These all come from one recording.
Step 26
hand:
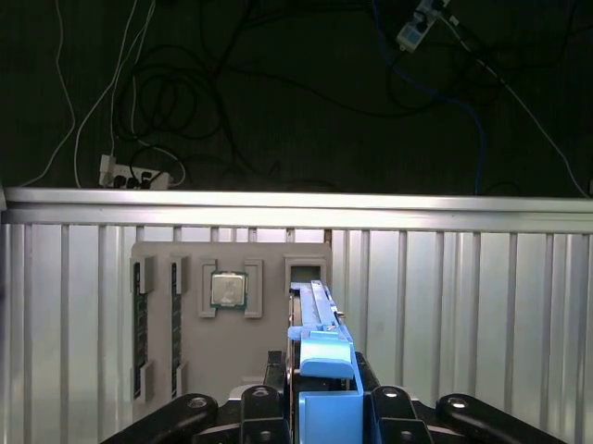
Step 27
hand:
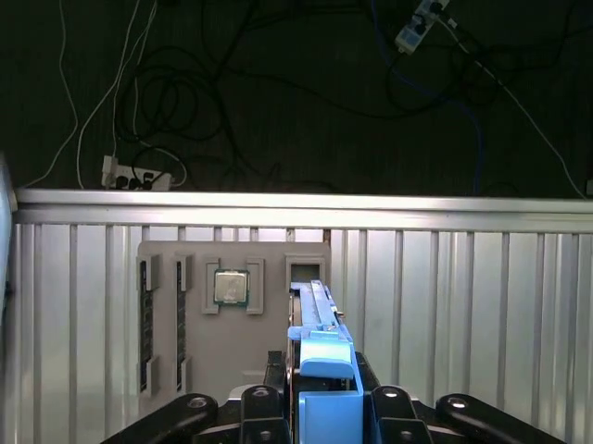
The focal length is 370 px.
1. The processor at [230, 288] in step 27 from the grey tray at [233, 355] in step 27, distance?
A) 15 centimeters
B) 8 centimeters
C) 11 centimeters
B)
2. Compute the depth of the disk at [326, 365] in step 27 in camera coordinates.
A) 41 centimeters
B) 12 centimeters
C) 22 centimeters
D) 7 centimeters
B)
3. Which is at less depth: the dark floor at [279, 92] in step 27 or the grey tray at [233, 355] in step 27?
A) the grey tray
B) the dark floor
A)
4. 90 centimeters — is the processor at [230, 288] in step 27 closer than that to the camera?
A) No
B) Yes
B)
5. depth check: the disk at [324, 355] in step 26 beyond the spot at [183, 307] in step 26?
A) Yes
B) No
B)
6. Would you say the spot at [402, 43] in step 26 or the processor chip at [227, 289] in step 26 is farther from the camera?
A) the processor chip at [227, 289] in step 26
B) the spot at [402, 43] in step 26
B)
